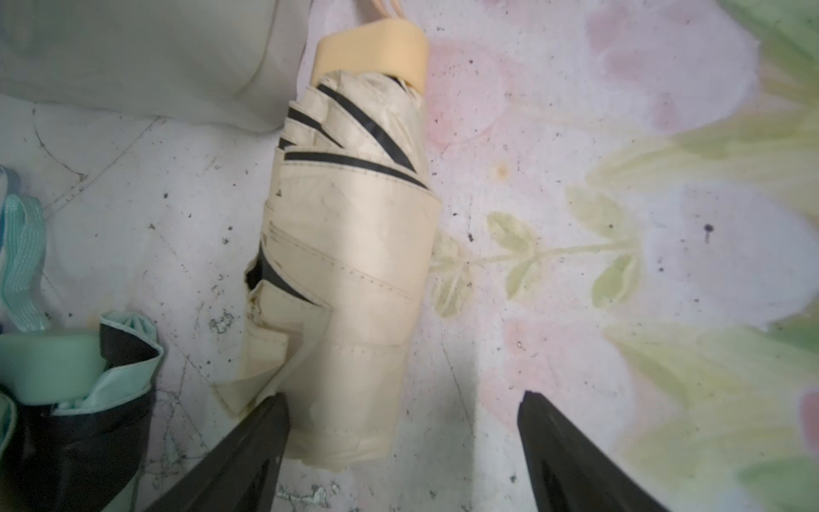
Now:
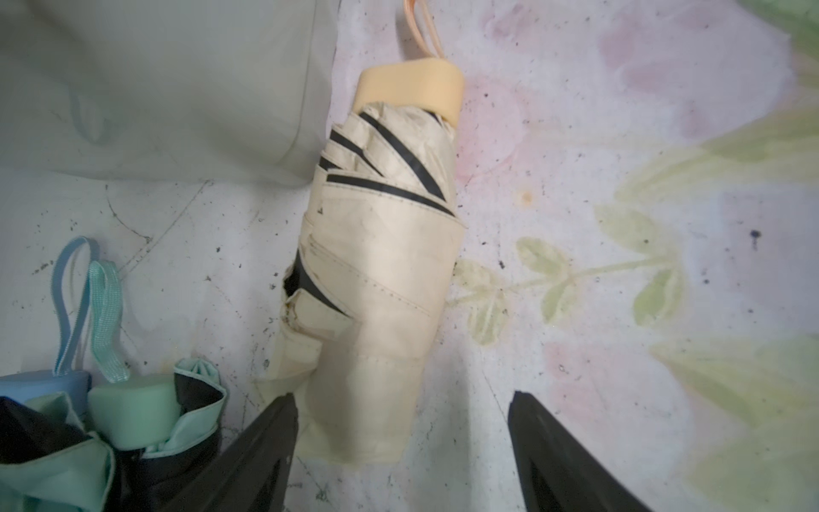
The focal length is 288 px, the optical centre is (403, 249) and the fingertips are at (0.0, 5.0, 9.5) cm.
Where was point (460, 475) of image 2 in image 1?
[409, 446]
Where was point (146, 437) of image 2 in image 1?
[60, 393]
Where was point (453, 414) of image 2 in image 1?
[408, 386]
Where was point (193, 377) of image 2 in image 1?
[123, 330]
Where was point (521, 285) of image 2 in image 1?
[488, 259]
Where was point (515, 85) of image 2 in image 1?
[501, 55]
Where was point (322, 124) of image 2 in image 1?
[293, 66]
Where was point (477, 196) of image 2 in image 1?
[452, 165]
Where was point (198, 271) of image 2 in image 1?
[140, 217]
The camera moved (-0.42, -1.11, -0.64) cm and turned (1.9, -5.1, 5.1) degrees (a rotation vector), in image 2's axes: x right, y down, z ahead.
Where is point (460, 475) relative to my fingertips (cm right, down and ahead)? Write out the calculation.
Match in image 1: (409, 446)
Lens distortion: small
With the camera's turn undone = (409, 446) rotated by (-1.9, 5.1, -5.1) degrees = (454, 460)
Shift in y = 460 − 475 = -15 px
Pixels from centre = 460 − 249 = 211 px
Depth = (focal length × move down − pixels from centre × move ahead) ÷ shift = (288 × (-1.11) − 211 × (-0.64)) ÷ (-15) = (-319.68 − (-135.04)) ÷ (-15) = -184.64 ÷ (-15) = 12.3 cm
Right of the camera ≈ 2.4 cm
Down from the camera ≈ 9.1 cm
Offset = (right, down, depth) − fingertips = (2.4, 9.1, 12.3) − (0.0, 5.0, 9.5) = (2.4, 4.1, 2.8) cm
If I closed now, would that point be between the fingertips? no
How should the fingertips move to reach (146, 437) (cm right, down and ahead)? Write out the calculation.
Match in image 1: (60, 393)
Lens distortion: small
With the camera's turn undone = (60, 393) rotated by (-1.9, 5.1, -5.1) degrees = (124, 418)
Shift in x = 124 − 146 = -22 px
Pixels from centre = 124 − 403 = -279 px
Depth = (focal length × move right − pixels from centre × move ahead) ÷ shift = (288 × (-0.42) − (-279) × (-0.64)) ÷ (-22) = (-120.96 − 178.56) ÷ (-22) = -299.52 ÷ (-22) = 13.6 cm
Right of the camera ≈ -12.2 cm
Down from the camera ≈ 8.4 cm
Offset = (right, down, depth) − fingertips = (-12.2, 8.4, 13.6) − (0.0, 5.0, 9.5) = (-12.2, 3.4, 4.1) cm
If I closed now, would that point be between the fingertips? no
